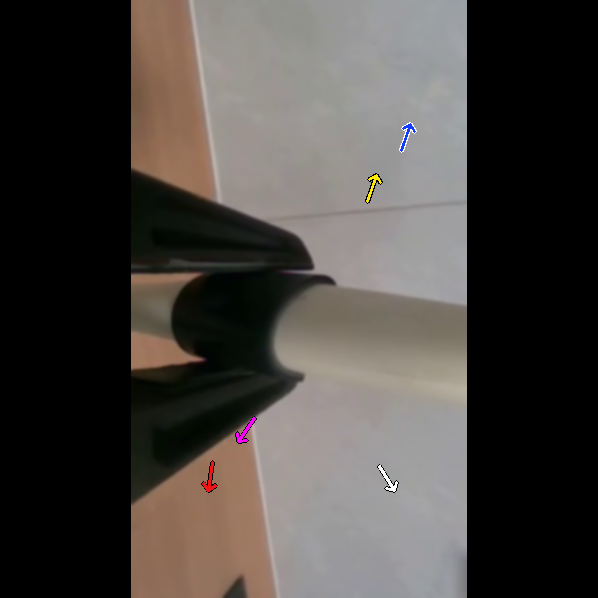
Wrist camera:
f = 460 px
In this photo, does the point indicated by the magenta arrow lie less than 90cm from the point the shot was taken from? Yes.
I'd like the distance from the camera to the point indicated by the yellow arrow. 47.6cm.
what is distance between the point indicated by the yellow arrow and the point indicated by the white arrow 38.0cm.
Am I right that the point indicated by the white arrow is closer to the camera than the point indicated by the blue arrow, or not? No.
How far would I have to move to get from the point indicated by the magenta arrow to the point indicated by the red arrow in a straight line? 7.7cm.
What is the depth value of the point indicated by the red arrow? 58.1cm.
